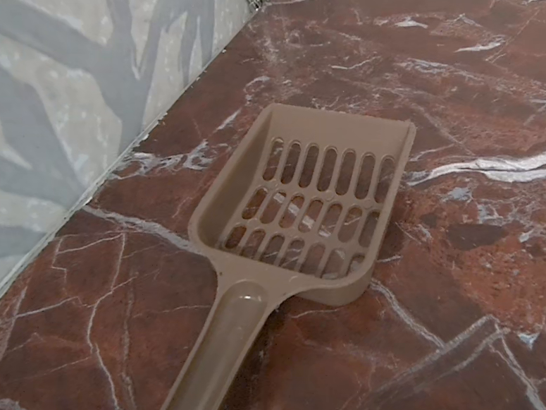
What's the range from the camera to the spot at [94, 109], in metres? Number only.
0.356
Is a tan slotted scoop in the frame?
yes
